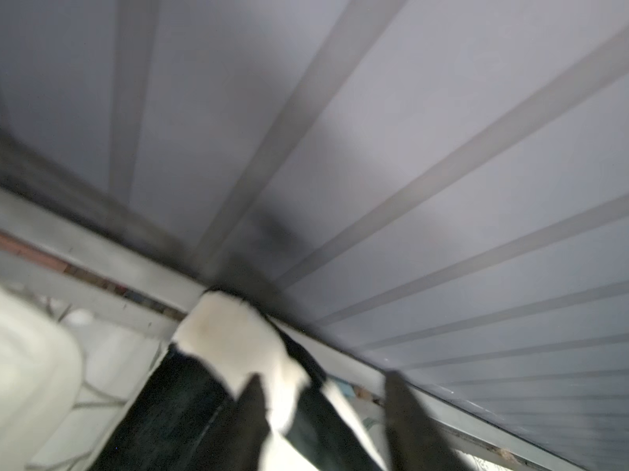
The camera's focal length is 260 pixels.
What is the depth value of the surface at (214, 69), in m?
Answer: Approximately 0.092 m
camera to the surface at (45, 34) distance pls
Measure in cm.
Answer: Approximately 9.5 cm
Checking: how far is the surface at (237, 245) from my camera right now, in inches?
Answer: Approximately 6.6 in
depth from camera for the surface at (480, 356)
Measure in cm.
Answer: Approximately 21.7 cm
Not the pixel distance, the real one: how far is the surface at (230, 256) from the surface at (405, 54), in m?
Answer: Approximately 0.146 m
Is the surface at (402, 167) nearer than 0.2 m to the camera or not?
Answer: Yes
